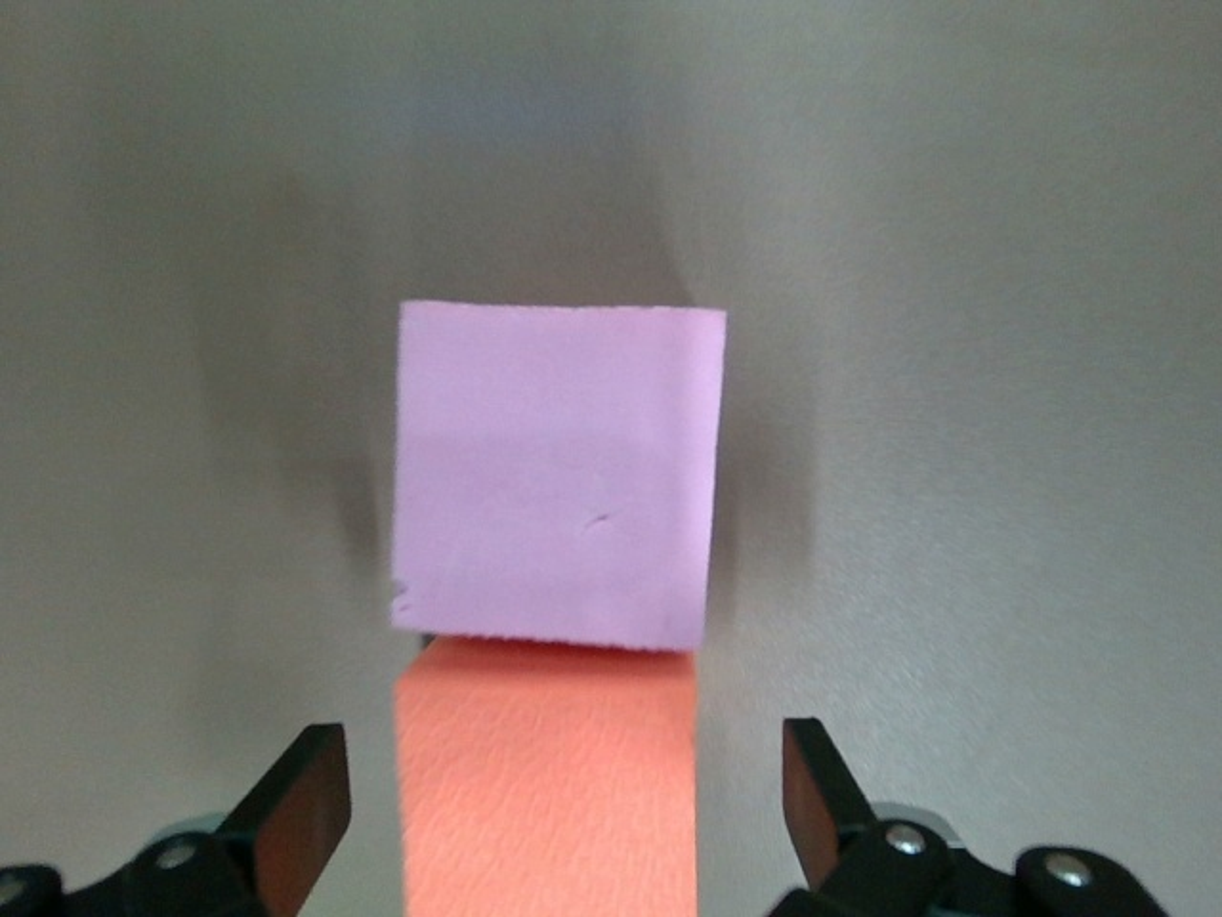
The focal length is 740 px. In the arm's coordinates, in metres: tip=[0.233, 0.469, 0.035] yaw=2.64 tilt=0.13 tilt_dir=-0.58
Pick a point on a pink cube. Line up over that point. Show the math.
Pink cube: at (556, 476)
Spot straight below the gripper: (567, 730)
Gap right in the image ≈ 0.004 m
Gap up in the image ≈ 0.059 m
Image right, in the arm's axes = (cos(yaw), sin(yaw)) = (cos(2.64), sin(2.64)) = (-0.877, 0.481)
Image up, in the arm's axes = (-sin(yaw), cos(yaw)) = (-0.481, -0.877)
Move = gap right × image right + gap up × image up = 0.004 × (-0.877, 0.481) + 0.059 × (-0.481, -0.877) = (-0.032, -0.050) m
New position = tip + move = (0.233, 0.469) + (-0.032, -0.050) = (0.201, 0.419) m
Length of the move = √((-0.032)² + (-0.050)²) = 0.059 m
Lined up already (within 0.02 m)? 0.059 ≥ 0.02, so no
